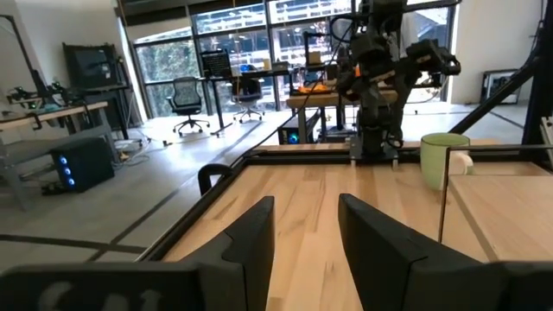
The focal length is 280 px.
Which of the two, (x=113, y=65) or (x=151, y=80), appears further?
(x=151, y=80)

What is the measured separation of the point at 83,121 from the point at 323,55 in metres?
3.024

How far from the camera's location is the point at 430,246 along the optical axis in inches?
2.54

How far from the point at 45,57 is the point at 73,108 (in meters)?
1.415

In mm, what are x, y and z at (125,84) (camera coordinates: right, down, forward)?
(-2228, -1076, 4028)

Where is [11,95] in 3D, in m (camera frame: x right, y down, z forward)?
(-3.003, -0.706, 3.110)

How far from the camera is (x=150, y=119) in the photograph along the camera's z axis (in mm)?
5488

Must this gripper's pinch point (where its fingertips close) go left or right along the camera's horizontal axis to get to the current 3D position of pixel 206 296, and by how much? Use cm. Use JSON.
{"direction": "left", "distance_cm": 2.0}

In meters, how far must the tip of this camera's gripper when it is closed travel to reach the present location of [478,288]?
0.072

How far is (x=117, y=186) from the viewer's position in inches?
118.04

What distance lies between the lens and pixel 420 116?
4265mm

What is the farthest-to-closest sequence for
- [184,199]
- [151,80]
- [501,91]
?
[151,80]
[184,199]
[501,91]

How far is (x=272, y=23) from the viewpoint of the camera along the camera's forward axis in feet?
15.234

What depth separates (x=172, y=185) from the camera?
113.59 inches

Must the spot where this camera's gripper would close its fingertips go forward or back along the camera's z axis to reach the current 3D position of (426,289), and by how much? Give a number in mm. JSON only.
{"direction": "back", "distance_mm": 57}

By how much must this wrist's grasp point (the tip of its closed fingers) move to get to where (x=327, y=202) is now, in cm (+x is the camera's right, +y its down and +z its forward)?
(9.0, 7.4, 48.2)

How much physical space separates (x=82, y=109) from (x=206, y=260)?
3.664m

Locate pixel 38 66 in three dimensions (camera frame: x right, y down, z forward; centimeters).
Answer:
(-305.2, -115.9, 350.6)

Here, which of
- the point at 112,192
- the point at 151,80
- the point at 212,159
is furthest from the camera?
the point at 151,80

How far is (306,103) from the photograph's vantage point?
203.7cm

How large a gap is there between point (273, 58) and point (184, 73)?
5.581 feet

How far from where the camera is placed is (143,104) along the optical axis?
17.550ft

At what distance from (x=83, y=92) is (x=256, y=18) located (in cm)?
283.5

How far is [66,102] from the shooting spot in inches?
123.83

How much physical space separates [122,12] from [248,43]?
222.7cm

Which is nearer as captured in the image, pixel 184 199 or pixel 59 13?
pixel 184 199

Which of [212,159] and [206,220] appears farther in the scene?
[212,159]
